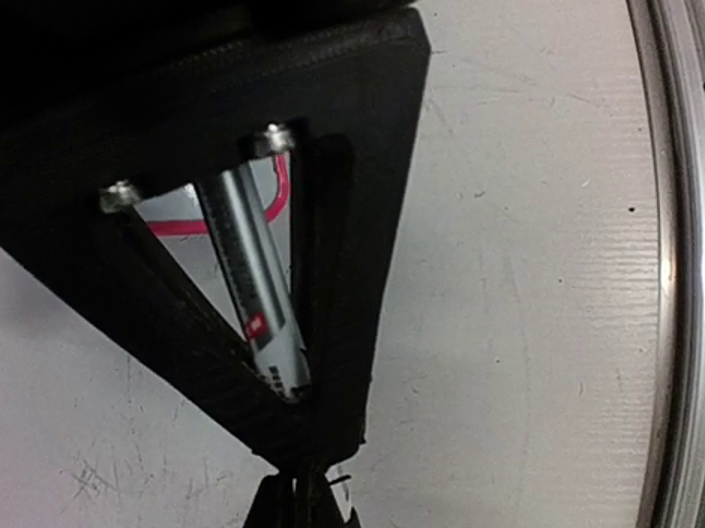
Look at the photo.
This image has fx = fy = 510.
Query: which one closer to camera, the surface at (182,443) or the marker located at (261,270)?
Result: I'd say the marker located at (261,270).
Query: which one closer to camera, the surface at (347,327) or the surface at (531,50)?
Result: I'd say the surface at (347,327).
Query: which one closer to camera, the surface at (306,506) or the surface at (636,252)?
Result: I'd say the surface at (306,506).
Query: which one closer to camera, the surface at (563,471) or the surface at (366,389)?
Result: I'd say the surface at (366,389).
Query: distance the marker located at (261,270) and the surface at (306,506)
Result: Roughly 41 millimeters.
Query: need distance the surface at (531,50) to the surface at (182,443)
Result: Close to 293 millimeters.
